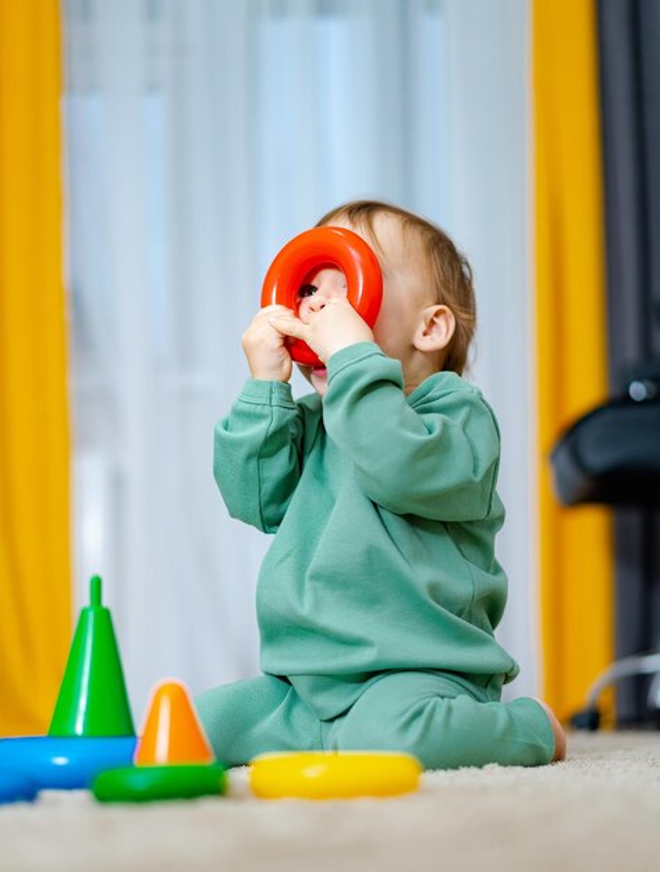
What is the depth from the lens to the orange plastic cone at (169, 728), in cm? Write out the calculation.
Edge pixels: (173, 680), (173, 765)
Real span across the line of sight ≈ 6.4 cm
Apparent span = 765 - 680 = 85 px
Focal length ≈ 2030 px
Distance from the camera = focal length * real span / apparent span = 2030 * 6.4 / 85 = 152.8 cm
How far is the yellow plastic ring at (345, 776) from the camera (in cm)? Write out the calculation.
Edge pixels: (247, 774), (421, 774)
Real span across the line of sight ≈ 12.5 cm
Apparent span = 421 - 247 = 174 px
Distance from the camera = focal length * real span / apparent span = 2030 * 12.5 / 174 = 145.8 cm
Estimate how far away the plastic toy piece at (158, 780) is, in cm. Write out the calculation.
Edge pixels: (91, 785), (226, 781)
Real span across the line of sight ≈ 9.6 cm
Apparent span = sqrt((226 - 91)^2 + (785 - 781)^2) = 135 px
Distance from the camera = focal length * real span / apparent span = 2030 * 9.6 / 135 = 144.4 cm
